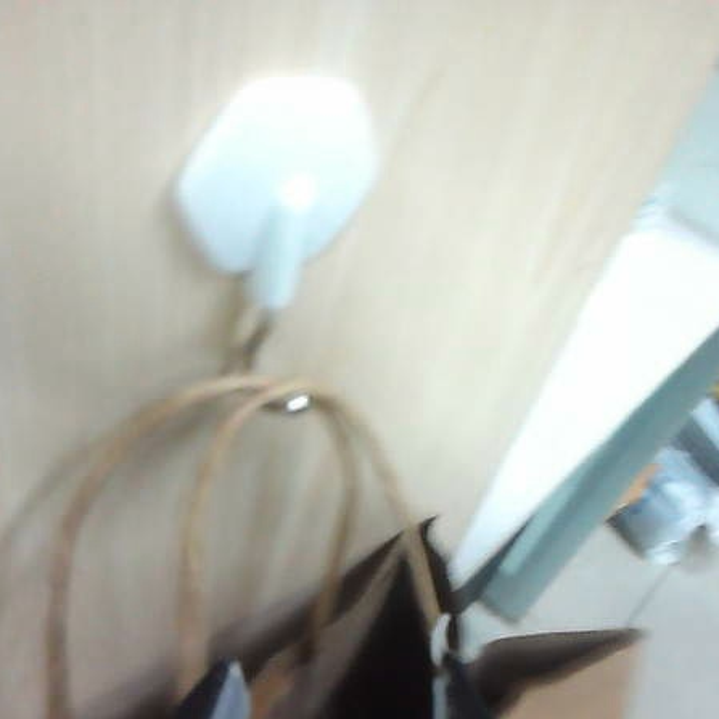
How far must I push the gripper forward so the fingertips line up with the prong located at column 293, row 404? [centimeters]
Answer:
4.6 cm
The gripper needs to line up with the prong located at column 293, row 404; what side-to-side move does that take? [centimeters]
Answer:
left: 1.2 cm
